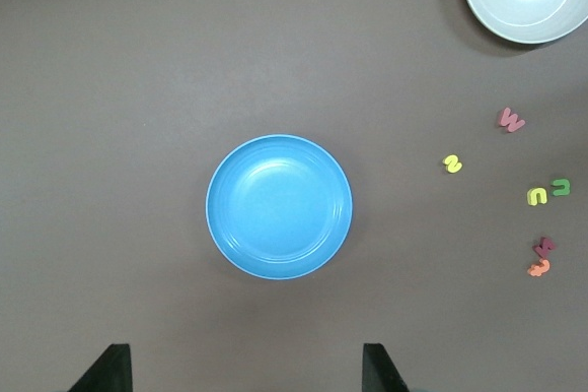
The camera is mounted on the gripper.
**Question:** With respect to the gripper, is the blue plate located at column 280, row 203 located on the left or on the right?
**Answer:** I'm going with right.

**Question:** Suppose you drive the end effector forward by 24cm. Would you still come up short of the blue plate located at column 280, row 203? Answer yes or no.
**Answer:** Yes

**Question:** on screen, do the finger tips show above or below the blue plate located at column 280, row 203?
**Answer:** In the image, the finger tips are below the blue plate located at column 280, row 203.

